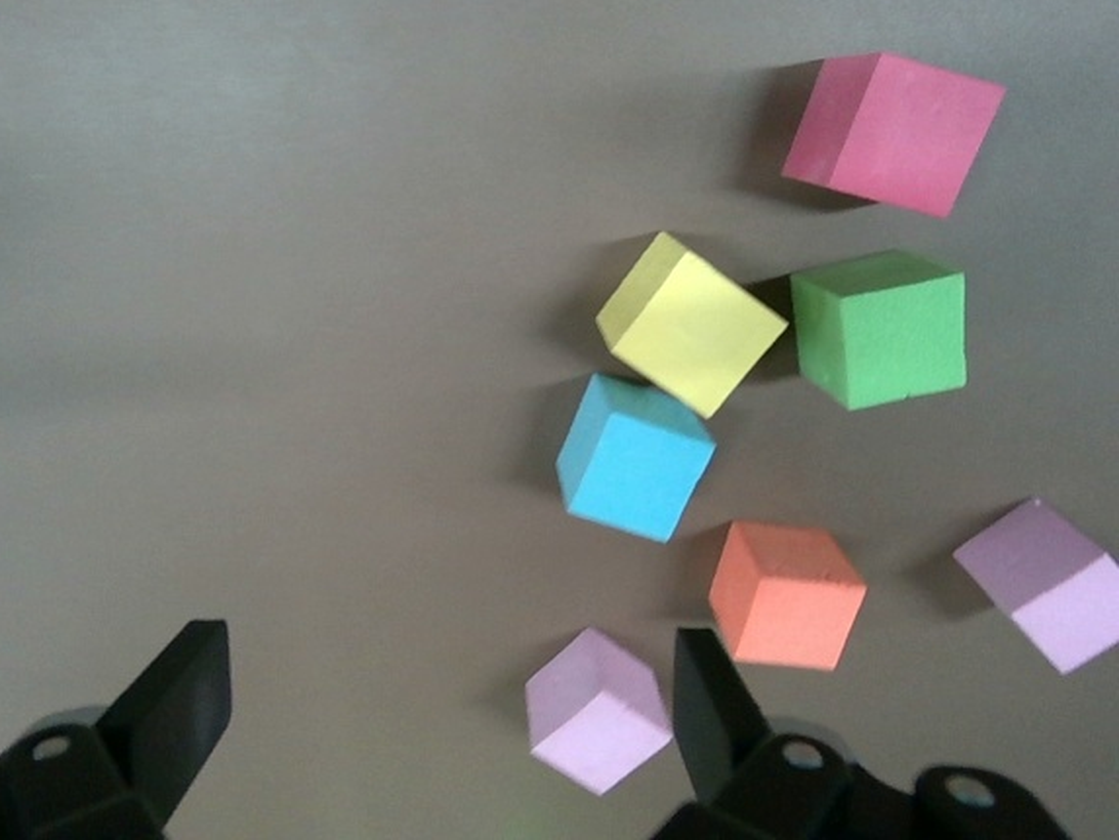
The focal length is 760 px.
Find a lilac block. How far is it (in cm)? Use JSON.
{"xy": [596, 702], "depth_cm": 44.8}
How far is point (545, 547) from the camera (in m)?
0.479
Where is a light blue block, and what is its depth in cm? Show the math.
Location: (635, 454)
Edge pixels: (568, 433), (696, 485)
Span in pixels = √((696 - 568)² + (485 - 433)²) = 138 px
Real span ≈ 7.7 cm
Distance = focal length × real span / span in pixels = 760 × 7.7 / 138 = 42.4 cm
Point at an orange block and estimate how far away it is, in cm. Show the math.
Location: (787, 590)
Edge pixels: (712, 588), (859, 602)
Span in pixels = √((859 - 712)² + (602 - 588)²) = 148 px
Real span ≈ 8.6 cm
Distance = focal length × real span / span in pixels = 760 × 8.6 / 148 = 44.2 cm
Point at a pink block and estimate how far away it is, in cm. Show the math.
Location: (895, 126)
Edge pixels: (807, 105), (976, 154)
Span in pixels = √((976 - 807)² + (154 - 105)²) = 176 px
Real span ≈ 8.0 cm
Distance = focal length × real span / span in pixels = 760 × 8.0 / 176 = 34.5 cm
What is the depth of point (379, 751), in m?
0.537
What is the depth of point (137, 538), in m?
0.470
